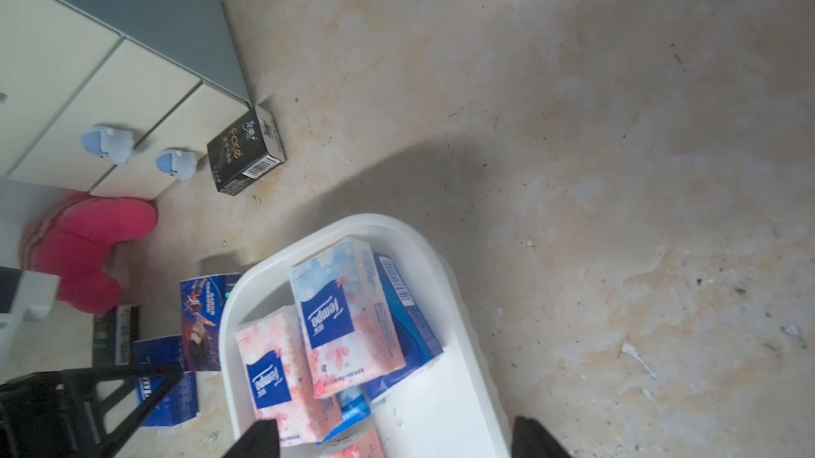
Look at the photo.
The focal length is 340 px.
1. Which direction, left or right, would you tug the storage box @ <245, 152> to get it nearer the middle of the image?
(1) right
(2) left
1
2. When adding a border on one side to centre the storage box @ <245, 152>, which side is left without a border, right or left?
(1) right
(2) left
1
